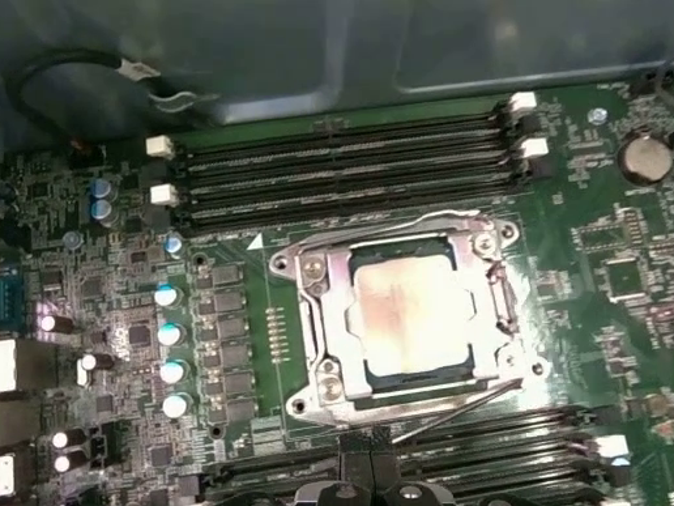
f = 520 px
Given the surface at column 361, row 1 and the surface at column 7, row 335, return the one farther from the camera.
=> surface at column 7, row 335
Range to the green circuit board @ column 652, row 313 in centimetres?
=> 21.1
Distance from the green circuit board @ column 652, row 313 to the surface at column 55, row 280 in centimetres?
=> 24.1
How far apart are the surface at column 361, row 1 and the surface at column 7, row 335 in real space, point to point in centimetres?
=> 17.5
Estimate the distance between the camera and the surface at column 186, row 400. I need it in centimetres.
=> 19.1
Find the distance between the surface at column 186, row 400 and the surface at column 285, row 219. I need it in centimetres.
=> 7.9
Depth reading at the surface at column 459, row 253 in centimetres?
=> 20.5
